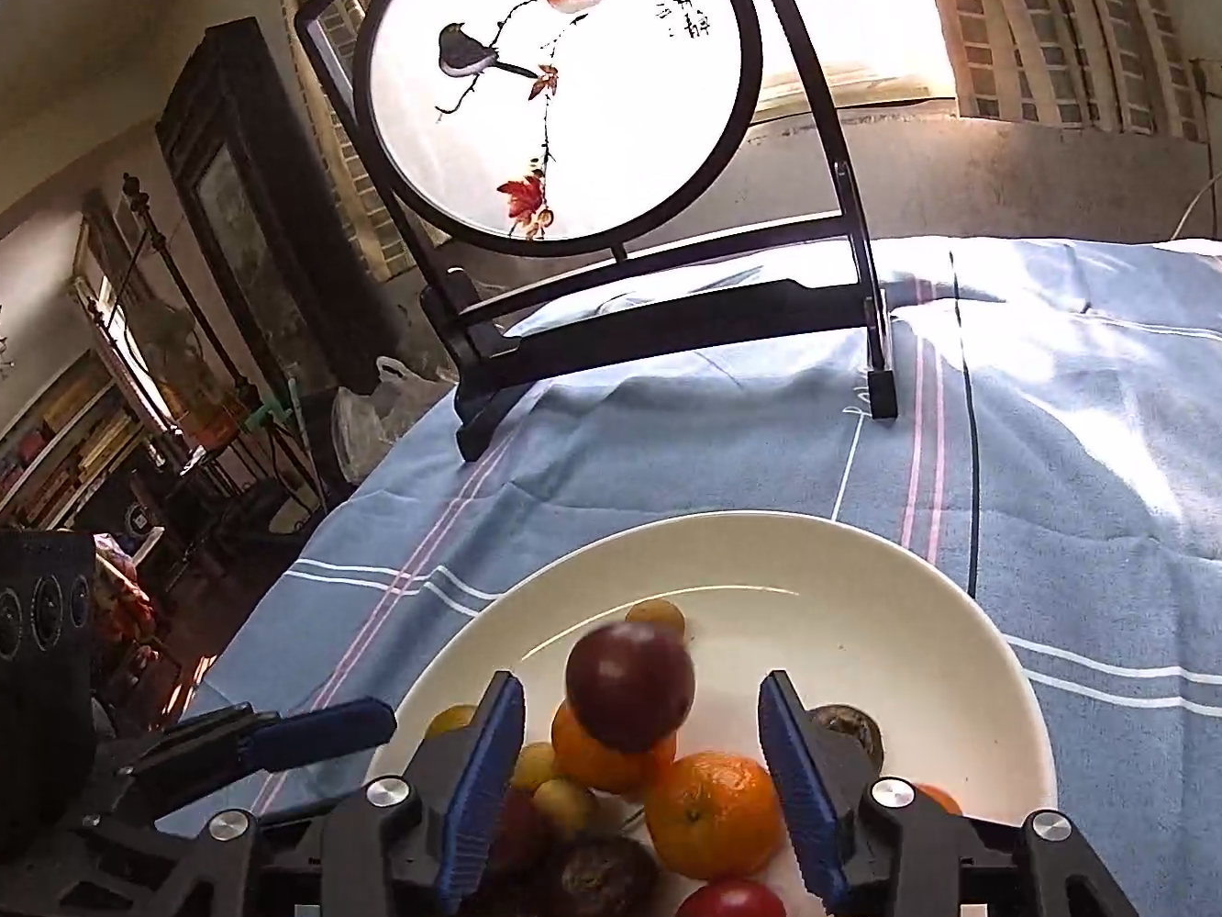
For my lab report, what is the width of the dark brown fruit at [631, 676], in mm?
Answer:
38 millimetres
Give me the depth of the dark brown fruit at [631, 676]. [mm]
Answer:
158 millimetres
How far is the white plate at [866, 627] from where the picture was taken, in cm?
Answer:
19.9 centimetres
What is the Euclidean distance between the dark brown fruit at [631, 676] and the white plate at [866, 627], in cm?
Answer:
9.6 centimetres
